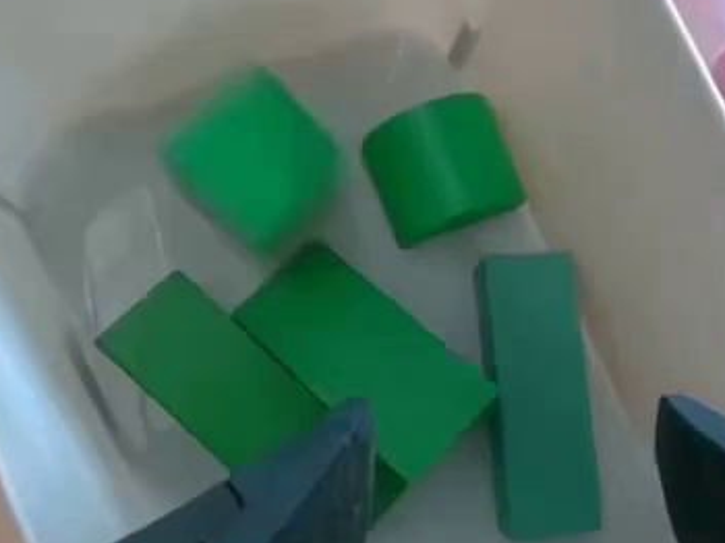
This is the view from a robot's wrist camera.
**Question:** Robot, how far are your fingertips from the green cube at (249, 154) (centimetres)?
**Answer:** about 8.9 cm

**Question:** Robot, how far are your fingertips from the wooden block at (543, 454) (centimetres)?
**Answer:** about 6.7 cm

